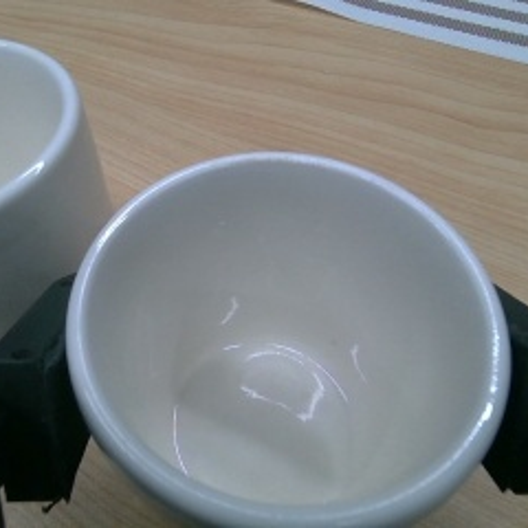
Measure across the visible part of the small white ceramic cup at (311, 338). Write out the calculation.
Real size ≈ 6.5 cm
Opposite edges: (69, 338), (507, 338)
Size in pixels = 507 - 69 = 438 px
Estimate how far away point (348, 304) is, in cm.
9.9
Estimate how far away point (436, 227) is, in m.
0.082
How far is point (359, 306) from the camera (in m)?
0.098
